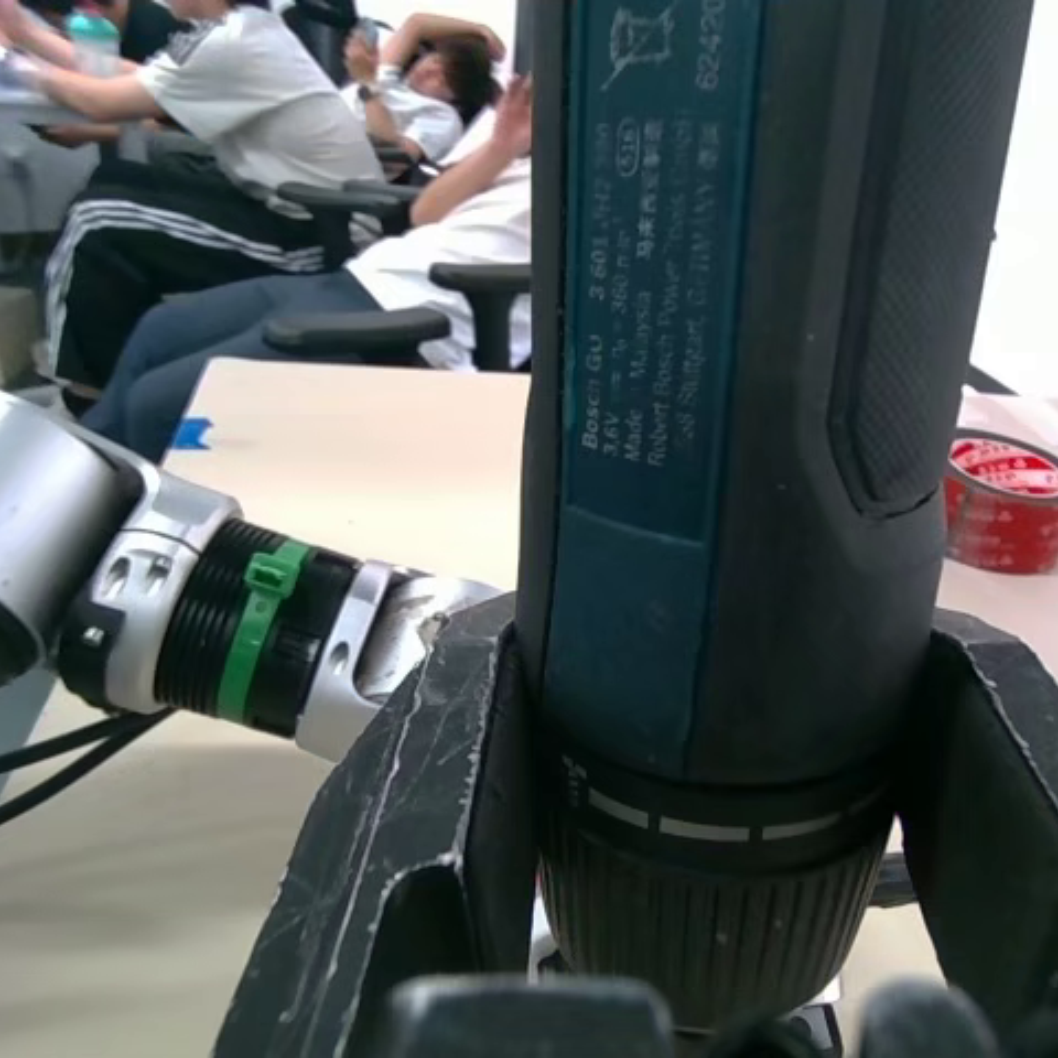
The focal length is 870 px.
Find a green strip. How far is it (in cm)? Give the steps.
Pixel: (274, 574)
Opposite edges: (219, 714), (285, 544)
Size in pixels = √((285 - 219)² + (714 - 544)²) = 182 px
Real size ≈ 5.2 cm
Depth = focal length · real size / size in pixels = 870 · 5.2 / 182 = 24.9 cm
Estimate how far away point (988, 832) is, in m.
0.068
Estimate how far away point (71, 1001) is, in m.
0.224
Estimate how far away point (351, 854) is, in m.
0.059
